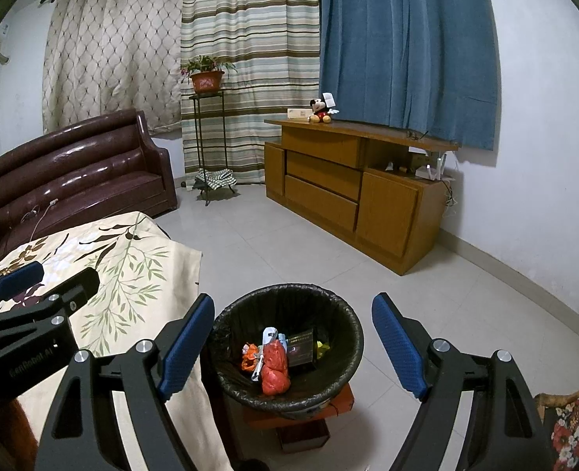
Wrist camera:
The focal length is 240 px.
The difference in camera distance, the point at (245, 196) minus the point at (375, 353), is 1348 mm.
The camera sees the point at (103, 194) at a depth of 1428 mm.
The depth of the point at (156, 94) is 1856 mm.
